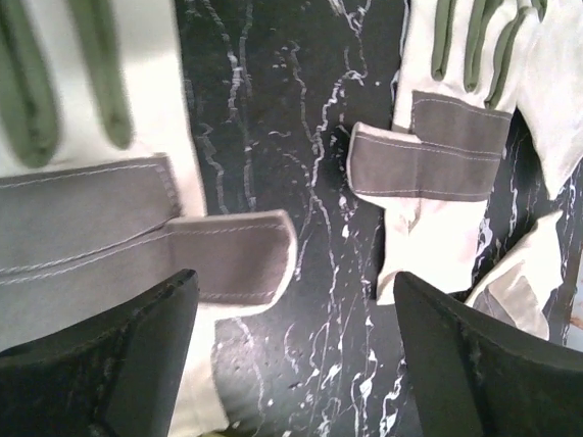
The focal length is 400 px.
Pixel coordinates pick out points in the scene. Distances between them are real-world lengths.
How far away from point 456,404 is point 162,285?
0.289ft

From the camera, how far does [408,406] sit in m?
0.372

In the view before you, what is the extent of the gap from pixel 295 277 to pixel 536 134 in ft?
0.923

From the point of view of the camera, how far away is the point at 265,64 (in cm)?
21.9

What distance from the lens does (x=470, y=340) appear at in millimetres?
83

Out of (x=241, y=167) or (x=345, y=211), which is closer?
(x=241, y=167)

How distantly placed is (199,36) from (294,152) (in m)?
0.081

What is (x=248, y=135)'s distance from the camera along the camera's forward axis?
0.221m

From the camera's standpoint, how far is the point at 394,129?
0.282 meters

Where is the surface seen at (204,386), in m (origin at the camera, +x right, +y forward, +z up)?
(-0.049, 0.224, -0.095)

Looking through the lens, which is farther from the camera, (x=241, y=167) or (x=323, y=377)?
(x=323, y=377)

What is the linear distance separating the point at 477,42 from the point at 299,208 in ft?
0.634

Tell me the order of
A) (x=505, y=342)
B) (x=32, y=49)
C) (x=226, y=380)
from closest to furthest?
(x=505, y=342), (x=32, y=49), (x=226, y=380)

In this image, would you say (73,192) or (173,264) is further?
(173,264)

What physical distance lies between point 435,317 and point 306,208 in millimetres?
157

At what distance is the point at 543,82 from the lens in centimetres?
37.5

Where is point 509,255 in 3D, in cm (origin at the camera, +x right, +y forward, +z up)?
(22.2, 39.9, -3.8)

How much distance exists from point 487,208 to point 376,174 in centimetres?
17.9

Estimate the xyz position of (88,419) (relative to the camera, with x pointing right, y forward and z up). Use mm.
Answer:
(-38, 73, -37)

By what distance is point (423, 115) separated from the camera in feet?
0.938

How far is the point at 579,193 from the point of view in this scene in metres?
0.504

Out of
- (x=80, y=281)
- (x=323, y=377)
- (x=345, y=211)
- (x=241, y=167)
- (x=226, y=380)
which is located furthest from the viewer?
(x=323, y=377)

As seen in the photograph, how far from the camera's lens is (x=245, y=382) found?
25.4 cm
